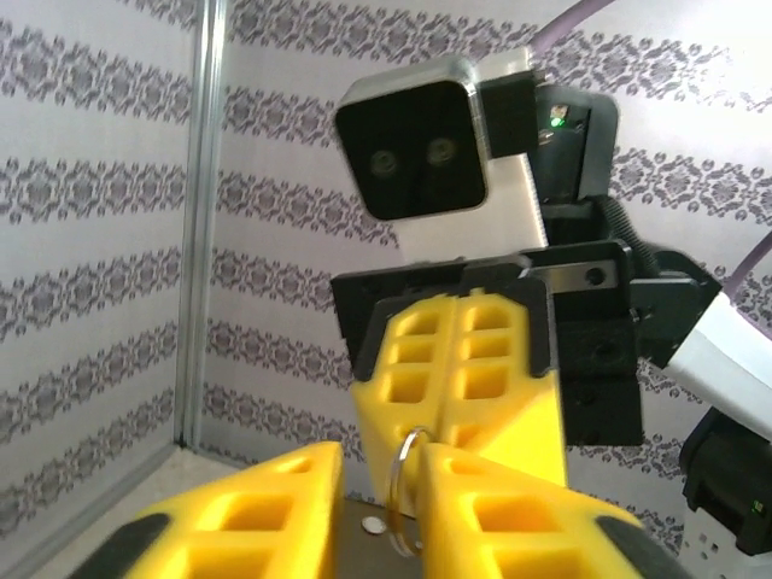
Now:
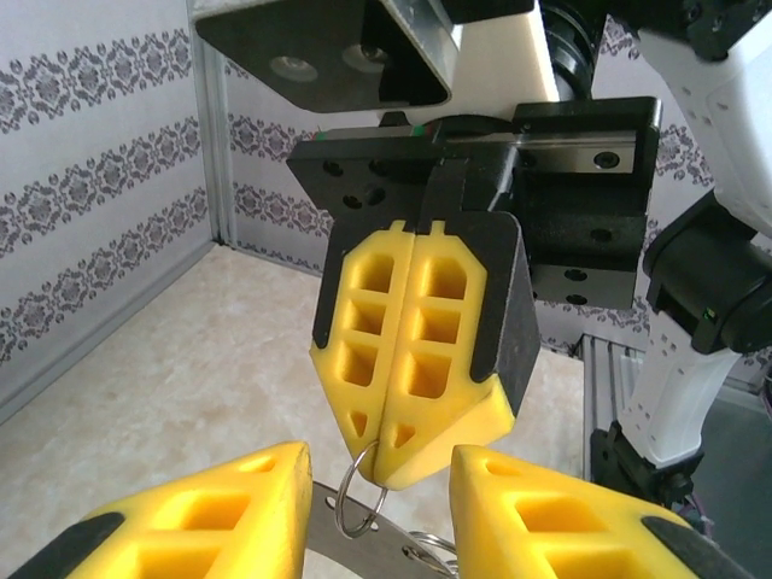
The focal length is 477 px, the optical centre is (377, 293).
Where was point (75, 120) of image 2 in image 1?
[60, 330]
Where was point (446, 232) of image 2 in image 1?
moved
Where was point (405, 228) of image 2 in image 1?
moved
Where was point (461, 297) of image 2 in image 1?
moved
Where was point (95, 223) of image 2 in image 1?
[55, 432]
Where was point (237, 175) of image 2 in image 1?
[208, 376]
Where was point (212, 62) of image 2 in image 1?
[200, 273]
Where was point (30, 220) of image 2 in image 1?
out of view
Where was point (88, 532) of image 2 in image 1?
on the gripper
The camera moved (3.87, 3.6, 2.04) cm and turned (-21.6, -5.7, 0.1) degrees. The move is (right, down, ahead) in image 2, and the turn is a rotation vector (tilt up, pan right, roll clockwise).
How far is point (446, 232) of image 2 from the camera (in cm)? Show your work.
Same point in image 1: it moved, so can't triangulate
Depth by eye ≈ 11.8 cm
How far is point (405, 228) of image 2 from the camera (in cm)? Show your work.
Same point in image 1: it moved, so can't triangulate
Depth by eye ≈ 12.3 cm
